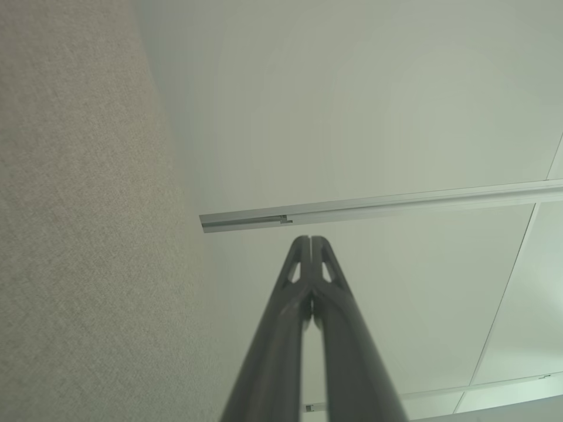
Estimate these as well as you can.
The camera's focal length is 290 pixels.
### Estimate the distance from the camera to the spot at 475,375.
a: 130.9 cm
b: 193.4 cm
a

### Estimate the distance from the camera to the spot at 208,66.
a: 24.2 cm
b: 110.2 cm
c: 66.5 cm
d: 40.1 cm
c

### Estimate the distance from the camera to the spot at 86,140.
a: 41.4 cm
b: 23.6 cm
b

